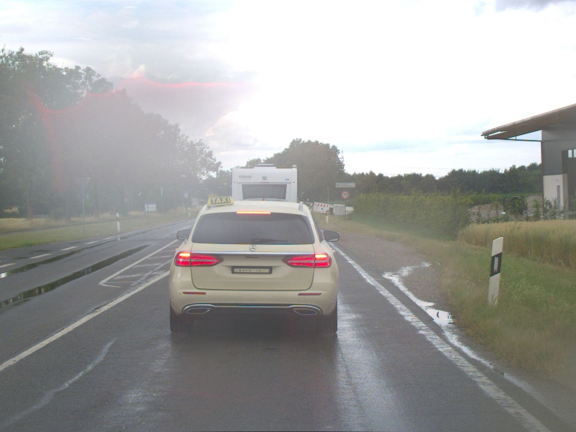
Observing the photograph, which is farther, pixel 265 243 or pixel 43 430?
pixel 265 243

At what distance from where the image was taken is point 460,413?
339 inches

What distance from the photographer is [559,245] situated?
31783mm

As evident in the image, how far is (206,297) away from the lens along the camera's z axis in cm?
1249

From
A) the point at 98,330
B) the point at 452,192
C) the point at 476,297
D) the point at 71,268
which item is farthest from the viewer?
the point at 452,192

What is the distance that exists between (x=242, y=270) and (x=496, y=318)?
10.1 feet

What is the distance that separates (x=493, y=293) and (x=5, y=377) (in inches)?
296

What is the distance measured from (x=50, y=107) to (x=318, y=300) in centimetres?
6741

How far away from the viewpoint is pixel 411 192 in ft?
248

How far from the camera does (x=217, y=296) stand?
486 inches

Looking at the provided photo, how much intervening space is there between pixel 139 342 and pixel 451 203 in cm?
4502

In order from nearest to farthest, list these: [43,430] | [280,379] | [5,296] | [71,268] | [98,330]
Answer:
[43,430]
[280,379]
[98,330]
[5,296]
[71,268]

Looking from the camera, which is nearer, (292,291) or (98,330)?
(292,291)

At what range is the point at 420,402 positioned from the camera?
9061 mm

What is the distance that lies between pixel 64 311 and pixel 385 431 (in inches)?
358

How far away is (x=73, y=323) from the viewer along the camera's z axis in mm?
14984

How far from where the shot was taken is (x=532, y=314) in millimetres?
13516

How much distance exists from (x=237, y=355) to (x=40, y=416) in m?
3.87

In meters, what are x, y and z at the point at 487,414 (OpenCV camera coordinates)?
(1.39, 1.37, 8.59)

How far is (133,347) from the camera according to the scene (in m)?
12.4

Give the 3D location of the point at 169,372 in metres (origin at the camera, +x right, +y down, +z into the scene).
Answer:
(-1.02, 1.33, 10.60)

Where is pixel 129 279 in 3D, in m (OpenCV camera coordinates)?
(-2.89, 1.15, 22.51)

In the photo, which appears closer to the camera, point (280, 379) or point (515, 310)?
point (280, 379)
